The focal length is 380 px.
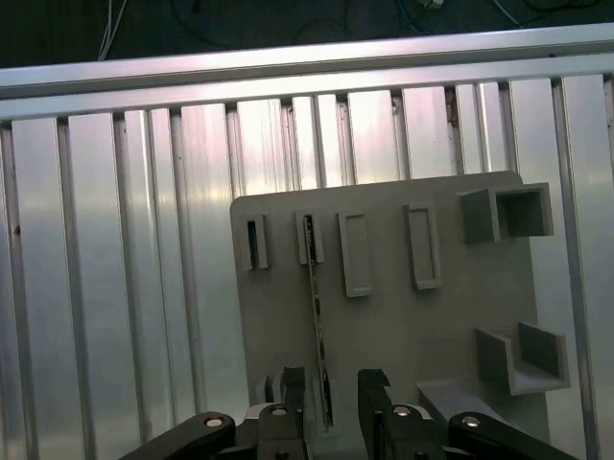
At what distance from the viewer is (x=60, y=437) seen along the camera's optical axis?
0.26 metres

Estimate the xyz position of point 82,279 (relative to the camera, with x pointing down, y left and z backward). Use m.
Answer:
(0.031, 0.156, -0.265)

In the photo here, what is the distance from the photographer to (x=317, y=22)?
3.575 ft

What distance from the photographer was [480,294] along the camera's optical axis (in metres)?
0.26

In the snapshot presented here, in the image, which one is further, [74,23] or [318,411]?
[74,23]

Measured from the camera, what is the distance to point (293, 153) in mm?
273

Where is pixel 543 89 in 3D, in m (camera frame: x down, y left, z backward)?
(-0.107, -0.174, -0.275)

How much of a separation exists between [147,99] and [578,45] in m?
0.32

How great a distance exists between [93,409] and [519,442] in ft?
0.90

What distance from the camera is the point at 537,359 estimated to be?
0.810 feet

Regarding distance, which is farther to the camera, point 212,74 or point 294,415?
point 212,74

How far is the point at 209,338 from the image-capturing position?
26.7 centimetres

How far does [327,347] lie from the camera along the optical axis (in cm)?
26.1

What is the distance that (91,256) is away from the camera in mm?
266

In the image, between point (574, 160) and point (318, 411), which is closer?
point (318, 411)

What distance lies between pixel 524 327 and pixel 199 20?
1164mm

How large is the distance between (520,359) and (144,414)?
26.6cm

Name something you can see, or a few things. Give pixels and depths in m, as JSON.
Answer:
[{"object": "grey holder plate", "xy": [451, 317], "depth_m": 0.263}]
